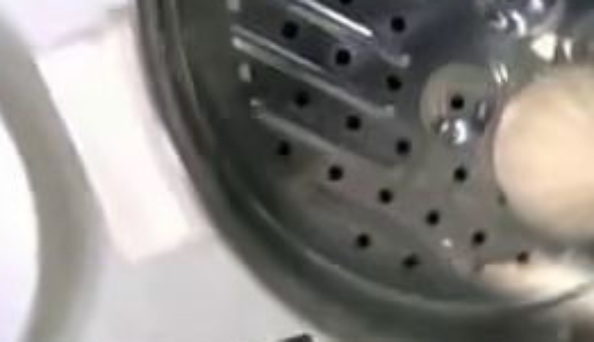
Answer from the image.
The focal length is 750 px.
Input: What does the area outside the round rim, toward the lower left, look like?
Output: It is a plain, pale grey-white surface.
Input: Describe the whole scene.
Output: A close, slightly blurry view shows part of a round, dark-rimmed container or drum with a shiny grey interior dotted with small dark holes and raised ridges. A smooth, pale rounded shape sits at the right edge. On the left are a pale surface, a whitish block-like shape and part of a curved grey band.
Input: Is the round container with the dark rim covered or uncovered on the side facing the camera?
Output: Its near side is uncovered or see-through, since the inside is visible.
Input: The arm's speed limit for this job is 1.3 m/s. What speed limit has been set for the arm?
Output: The arm's speed limit is 1.3 m/s.
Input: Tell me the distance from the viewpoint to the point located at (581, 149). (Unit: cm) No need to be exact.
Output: 29
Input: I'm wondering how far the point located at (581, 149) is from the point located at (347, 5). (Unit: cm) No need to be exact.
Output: 11
